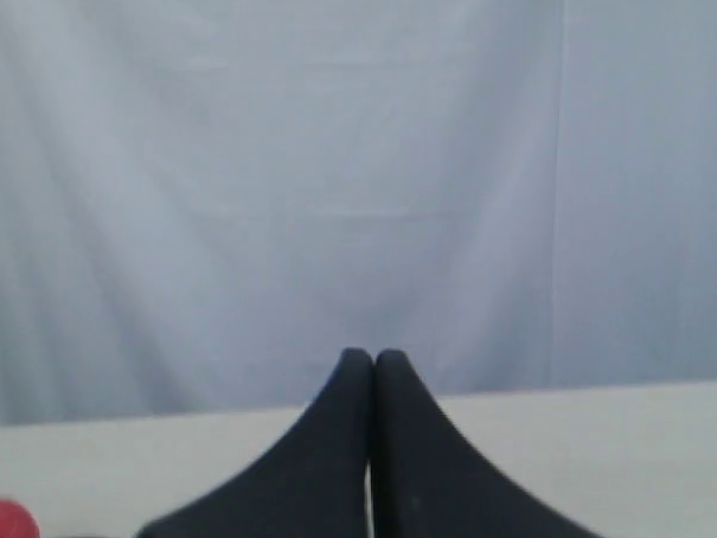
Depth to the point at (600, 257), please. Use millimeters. roughly 959 millimeters
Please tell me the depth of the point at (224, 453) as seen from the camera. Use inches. roughly 26.1 inches
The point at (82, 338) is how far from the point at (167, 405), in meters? roughly 0.191 meters
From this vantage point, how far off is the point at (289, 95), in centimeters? roughly 94.3 centimeters
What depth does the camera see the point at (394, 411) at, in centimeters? roughly 9.3 centimeters
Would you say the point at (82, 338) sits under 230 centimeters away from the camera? yes
